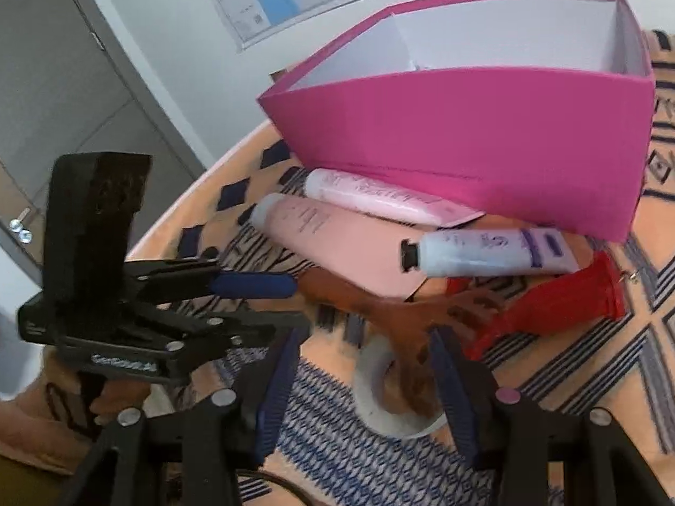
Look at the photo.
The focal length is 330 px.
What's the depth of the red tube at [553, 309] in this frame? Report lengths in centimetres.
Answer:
About 13 cm.
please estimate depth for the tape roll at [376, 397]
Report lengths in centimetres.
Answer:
I'd say 15 cm.
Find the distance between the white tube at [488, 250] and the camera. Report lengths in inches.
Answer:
The white tube at [488, 250] sits about 6 in away.
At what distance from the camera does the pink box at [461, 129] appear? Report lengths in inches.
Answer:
7 in or so.
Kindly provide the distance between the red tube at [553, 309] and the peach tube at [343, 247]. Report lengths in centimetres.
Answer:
Approximately 14 cm.
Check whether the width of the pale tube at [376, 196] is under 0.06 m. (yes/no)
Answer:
Yes
